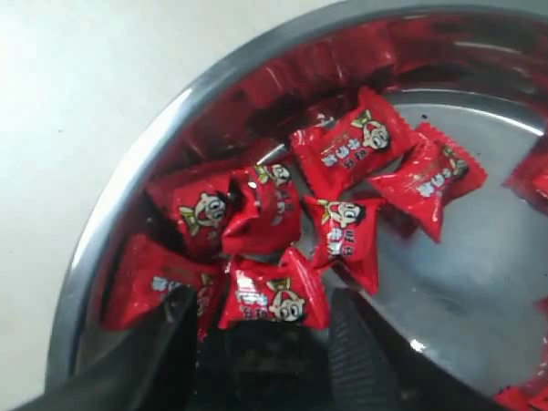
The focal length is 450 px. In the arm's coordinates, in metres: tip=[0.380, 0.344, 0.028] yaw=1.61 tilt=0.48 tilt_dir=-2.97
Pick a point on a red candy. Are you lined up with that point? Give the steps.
Red candy: pixel (284, 292)
Where the gripper would land: (270, 308)
Offset right in the picture ≈ 0.004 m
Offset up in the picture ≈ 0.005 m
Picture right, in the arm's axes = (cos(yaw), sin(yaw)) = (cos(1.61), sin(1.61)) = (-0.039, 0.999)
Picture up, in the arm's axes = (-sin(yaw), cos(yaw)) = (-0.999, -0.039)
Move = offset right × picture right + offset up × picture up = 0.004 × (-0.039, 0.999) + 0.005 × (-0.999, -0.039) = (-0.005, 0.004) m
Goal = tip + move = (0.380, 0.344) + (-0.005, 0.004) = (0.375, 0.348) m
Distance to move = √((-0.005)² + 0.004²) = 0.006 m
Lined up (within 0.02 m)? 0.006 < 0.02, so yes
